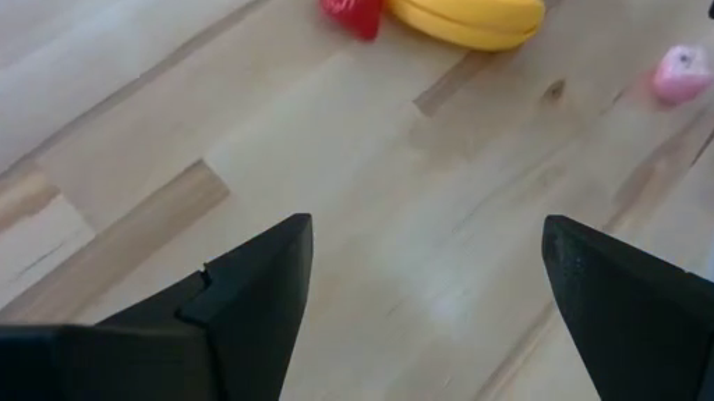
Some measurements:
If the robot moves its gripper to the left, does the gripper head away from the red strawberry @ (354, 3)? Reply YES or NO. NO.
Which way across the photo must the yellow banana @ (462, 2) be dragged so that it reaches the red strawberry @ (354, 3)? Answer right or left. Left.
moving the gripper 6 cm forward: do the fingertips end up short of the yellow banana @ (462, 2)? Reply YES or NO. YES.
